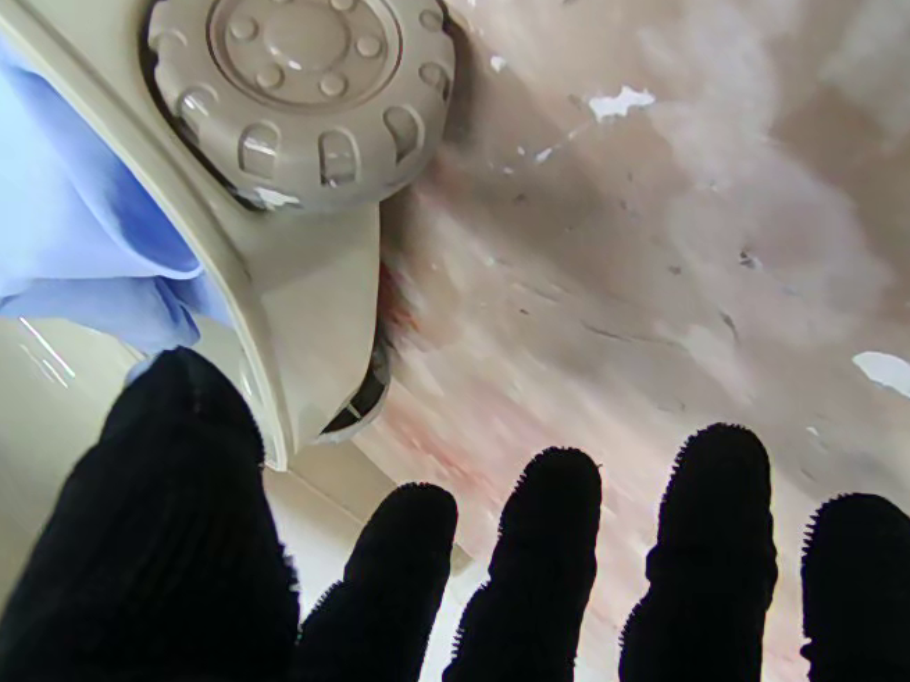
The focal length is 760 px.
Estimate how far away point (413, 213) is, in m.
0.22
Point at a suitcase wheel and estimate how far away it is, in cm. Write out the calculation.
Pixel: (306, 42)
Endpoints: (151, 79), (458, 57)
Span in pixels = sqrt((458 - 151)**2 + (79 - 57)**2) = 308 px
Physical span ~ 5.7 cm
Depth = focal length * physical span / span in pixels = 760 * 5.7 / 308 = 14.1 cm
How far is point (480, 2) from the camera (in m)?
0.14
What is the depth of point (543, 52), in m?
0.14
